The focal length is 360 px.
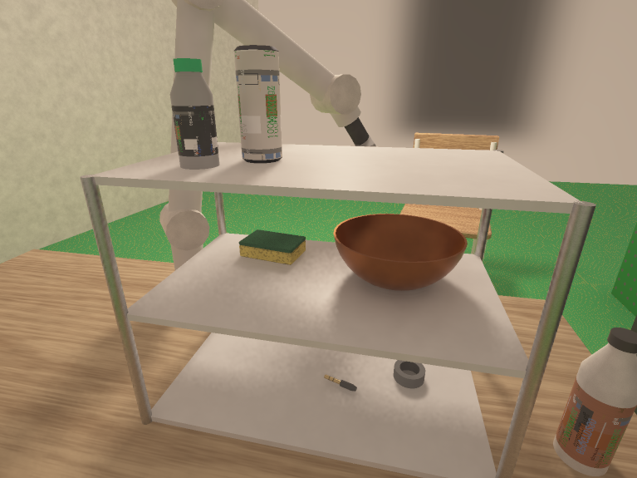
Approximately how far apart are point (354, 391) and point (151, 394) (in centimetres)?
32.4

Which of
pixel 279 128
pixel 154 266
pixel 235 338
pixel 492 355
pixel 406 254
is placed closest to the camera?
pixel 492 355

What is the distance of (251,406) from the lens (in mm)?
541

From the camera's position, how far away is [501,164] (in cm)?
45.4

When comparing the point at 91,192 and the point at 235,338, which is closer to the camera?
the point at 91,192

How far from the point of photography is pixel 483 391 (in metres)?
0.58

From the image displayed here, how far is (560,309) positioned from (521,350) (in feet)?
0.29

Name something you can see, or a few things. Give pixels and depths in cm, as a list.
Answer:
- bowl [399,246]: 60.2 cm
- bottle [193,116]: 39.9 cm
- can [259,102]: 42.6 cm

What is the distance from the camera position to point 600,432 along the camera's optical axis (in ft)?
1.42

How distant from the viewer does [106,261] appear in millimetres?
420

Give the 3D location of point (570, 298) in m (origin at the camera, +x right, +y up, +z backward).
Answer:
(1.399, -0.325, -2.002)

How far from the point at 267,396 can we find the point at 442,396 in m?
0.27

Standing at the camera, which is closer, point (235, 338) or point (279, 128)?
point (279, 128)

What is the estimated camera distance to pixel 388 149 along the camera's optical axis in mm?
569

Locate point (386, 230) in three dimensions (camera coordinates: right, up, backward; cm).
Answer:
(11.5, 1.5, -61.0)

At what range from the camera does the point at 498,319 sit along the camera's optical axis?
17.64 inches

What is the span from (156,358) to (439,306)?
50.3 cm

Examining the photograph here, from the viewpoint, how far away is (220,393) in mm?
563
